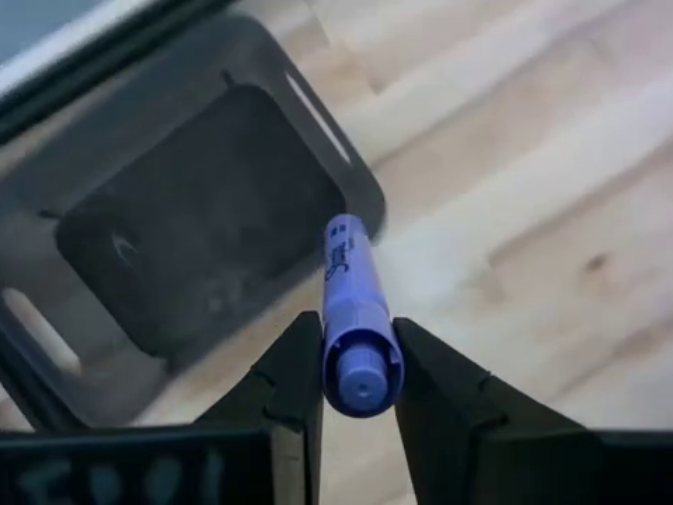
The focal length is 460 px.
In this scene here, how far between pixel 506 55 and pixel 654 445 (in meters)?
0.321

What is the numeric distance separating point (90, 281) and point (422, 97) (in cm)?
25.6

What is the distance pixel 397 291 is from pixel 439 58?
15.9 cm

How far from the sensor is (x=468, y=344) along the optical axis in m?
0.326

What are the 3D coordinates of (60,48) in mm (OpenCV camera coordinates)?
(-178, -131, 285)

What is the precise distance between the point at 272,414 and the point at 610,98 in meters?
0.346

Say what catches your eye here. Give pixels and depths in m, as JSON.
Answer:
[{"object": "purple marker", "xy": [355, 330], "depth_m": 0.092}, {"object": "dark bin", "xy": [178, 253], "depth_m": 0.303}]

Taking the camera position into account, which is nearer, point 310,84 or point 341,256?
point 341,256

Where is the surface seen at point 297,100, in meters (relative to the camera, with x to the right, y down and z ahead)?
(-0.026, -0.100, 0.299)

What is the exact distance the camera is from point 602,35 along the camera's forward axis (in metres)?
0.311

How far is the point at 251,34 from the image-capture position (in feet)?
0.959

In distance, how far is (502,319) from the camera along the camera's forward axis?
325 millimetres

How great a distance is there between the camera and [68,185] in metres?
0.293

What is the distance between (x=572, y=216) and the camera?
322mm

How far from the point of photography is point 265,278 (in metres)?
0.310

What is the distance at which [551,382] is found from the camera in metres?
0.333

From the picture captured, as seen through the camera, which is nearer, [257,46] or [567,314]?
[257,46]
